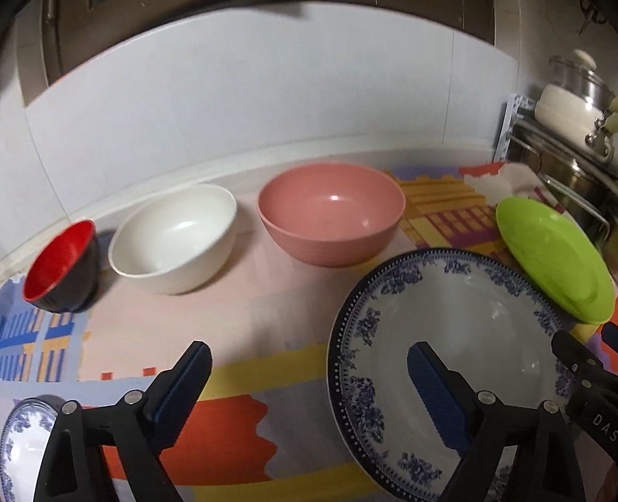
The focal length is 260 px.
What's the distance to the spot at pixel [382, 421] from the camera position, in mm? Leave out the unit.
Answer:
122
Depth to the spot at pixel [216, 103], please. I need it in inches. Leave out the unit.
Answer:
9.5
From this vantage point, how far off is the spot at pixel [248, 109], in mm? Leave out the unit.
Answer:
259
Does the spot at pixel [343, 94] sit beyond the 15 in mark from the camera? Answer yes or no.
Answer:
No
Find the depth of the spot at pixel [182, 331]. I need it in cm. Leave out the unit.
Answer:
18.3
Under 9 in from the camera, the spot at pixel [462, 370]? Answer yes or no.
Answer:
Yes
